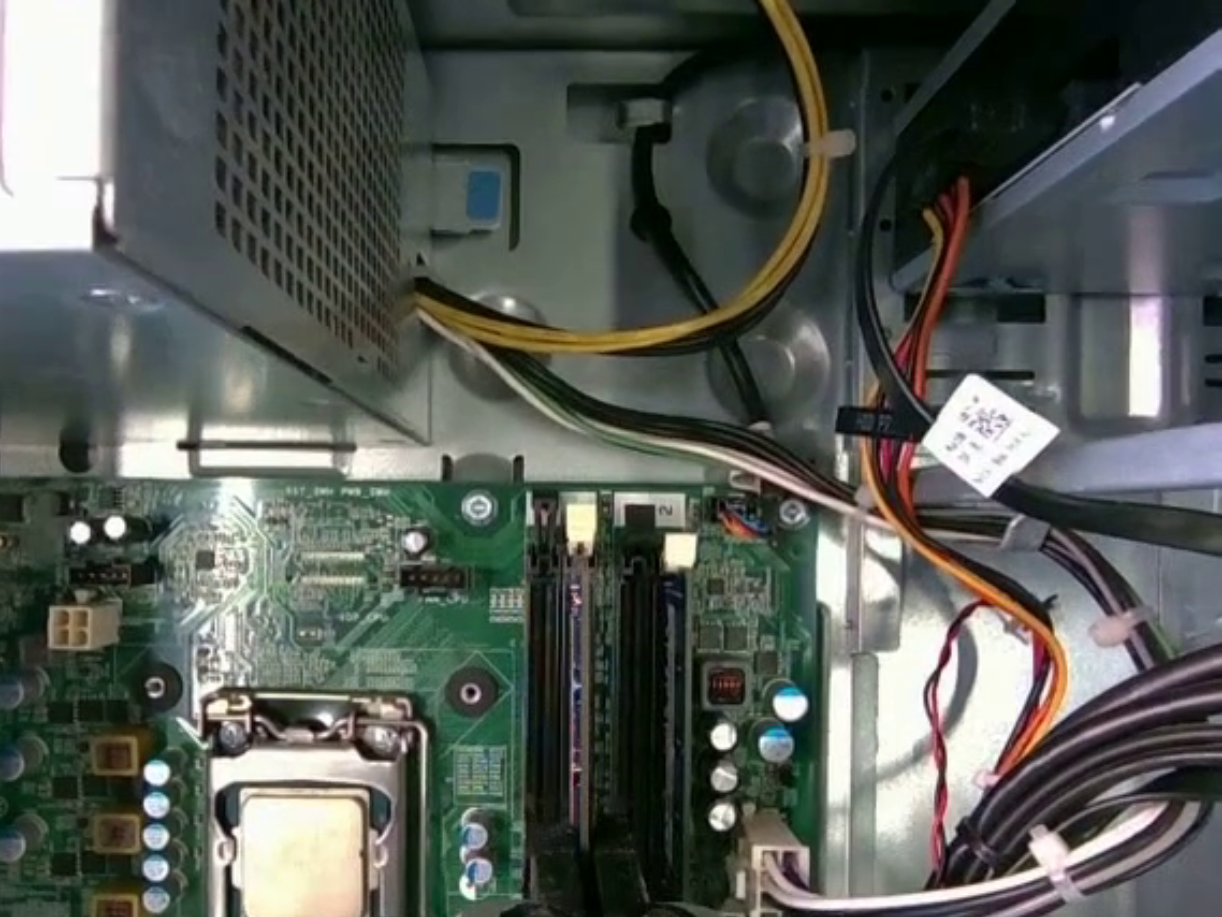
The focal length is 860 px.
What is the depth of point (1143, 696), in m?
0.14
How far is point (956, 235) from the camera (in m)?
0.16
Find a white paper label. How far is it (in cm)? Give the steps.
Location: (986, 439)
Opposite edges: (943, 407), (1026, 465)
Apparent span = sqrt((1026 - 943)^2 + (465 - 407)^2) = 101 px
True span: about 1.3 cm
Distance = focal length * true span / apparent span = 860 * 1.3 / 101 = 11.1 cm
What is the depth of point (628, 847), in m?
0.14
